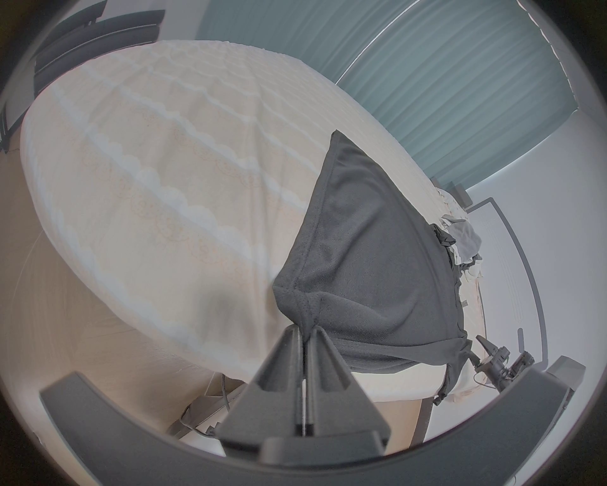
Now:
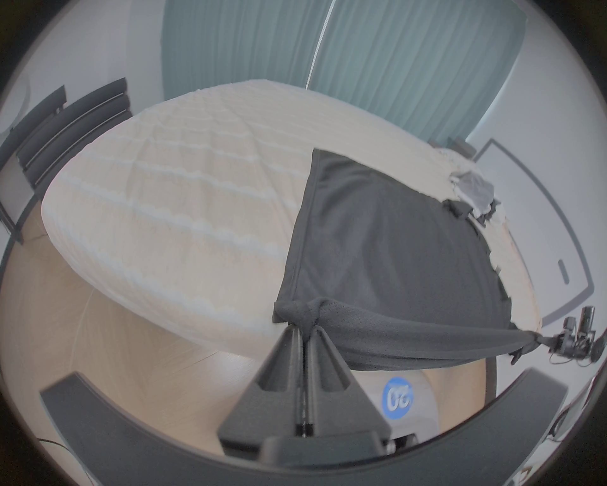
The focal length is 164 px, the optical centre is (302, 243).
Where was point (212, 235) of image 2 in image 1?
[155, 193]
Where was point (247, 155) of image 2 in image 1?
[244, 114]
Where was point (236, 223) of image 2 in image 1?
[191, 186]
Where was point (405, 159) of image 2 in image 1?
[408, 185]
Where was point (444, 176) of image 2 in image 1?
[437, 215]
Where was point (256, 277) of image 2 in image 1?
[191, 269]
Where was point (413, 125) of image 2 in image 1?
[422, 158]
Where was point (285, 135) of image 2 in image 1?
[297, 112]
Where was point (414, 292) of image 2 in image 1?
[385, 334]
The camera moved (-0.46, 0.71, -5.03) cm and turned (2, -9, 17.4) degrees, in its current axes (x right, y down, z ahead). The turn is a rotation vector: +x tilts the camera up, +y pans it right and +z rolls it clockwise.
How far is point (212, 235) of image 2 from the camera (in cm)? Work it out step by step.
In image 1: (155, 193)
Lens distortion: too large to triangulate
Depth ≈ 16.4 cm
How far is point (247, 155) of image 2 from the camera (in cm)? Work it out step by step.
In image 1: (244, 114)
Lens distortion: too large to triangulate
Depth ≈ 25.6 cm
